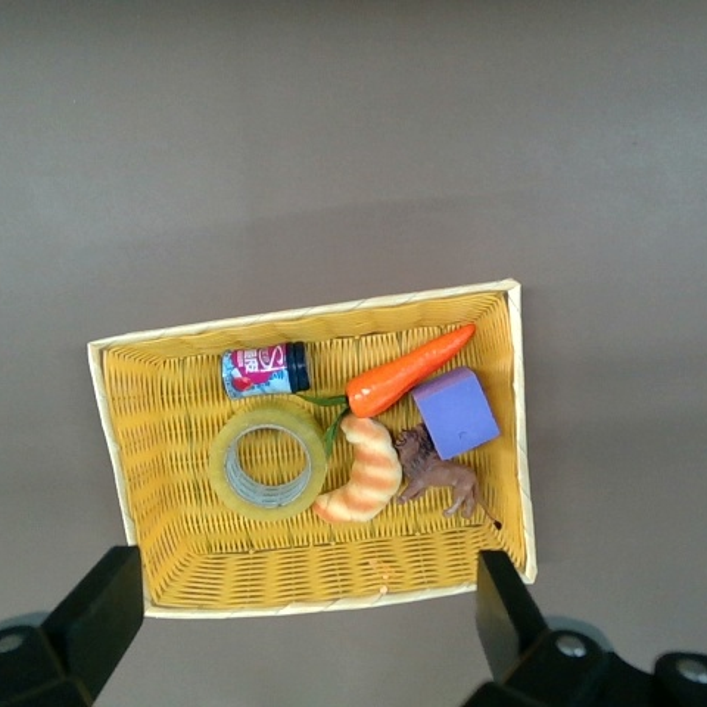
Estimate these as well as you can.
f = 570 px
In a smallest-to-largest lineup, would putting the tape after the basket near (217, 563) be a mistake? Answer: yes
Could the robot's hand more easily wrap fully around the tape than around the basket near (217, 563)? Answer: yes
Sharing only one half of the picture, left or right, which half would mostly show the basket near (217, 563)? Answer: left
